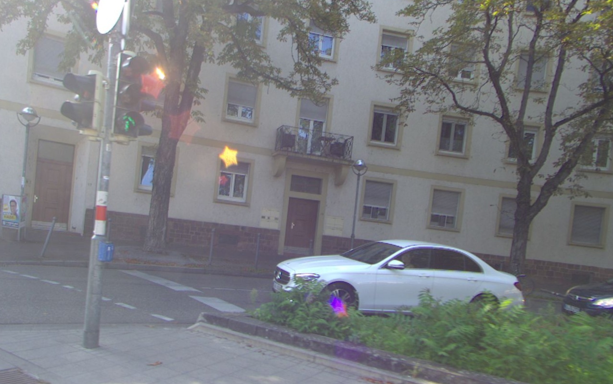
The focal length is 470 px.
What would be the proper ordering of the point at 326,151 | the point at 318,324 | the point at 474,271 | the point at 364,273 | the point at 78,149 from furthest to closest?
the point at 326,151, the point at 78,149, the point at 474,271, the point at 364,273, the point at 318,324

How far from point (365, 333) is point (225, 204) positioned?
44.3 feet

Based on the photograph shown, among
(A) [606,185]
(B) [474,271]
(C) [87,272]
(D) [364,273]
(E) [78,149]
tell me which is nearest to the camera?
(D) [364,273]

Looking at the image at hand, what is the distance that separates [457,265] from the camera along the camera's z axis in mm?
9662

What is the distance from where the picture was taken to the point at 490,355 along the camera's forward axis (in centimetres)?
507

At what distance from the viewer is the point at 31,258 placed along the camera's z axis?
419 inches

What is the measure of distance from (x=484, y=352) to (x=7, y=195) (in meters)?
15.1

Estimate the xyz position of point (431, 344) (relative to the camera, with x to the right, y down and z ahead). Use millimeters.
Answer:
(1307, 1538, 4997)

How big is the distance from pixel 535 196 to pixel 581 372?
709 inches

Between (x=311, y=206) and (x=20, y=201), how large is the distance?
430 inches

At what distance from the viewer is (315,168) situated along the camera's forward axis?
19.8 m

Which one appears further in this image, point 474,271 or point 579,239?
point 579,239

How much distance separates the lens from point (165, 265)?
12228 mm

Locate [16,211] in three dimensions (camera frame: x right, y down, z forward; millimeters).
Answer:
(-8149, 487, 12674)

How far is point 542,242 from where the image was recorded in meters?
21.1

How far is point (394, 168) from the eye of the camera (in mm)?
20633

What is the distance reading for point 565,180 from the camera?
17.6 m

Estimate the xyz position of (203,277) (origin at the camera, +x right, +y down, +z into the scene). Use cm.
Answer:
(-260, 204, 1161)

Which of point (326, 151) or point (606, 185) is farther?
point (606, 185)

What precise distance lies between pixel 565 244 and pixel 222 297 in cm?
1760

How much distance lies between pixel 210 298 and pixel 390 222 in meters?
13.2

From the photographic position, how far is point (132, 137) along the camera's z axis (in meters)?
4.91
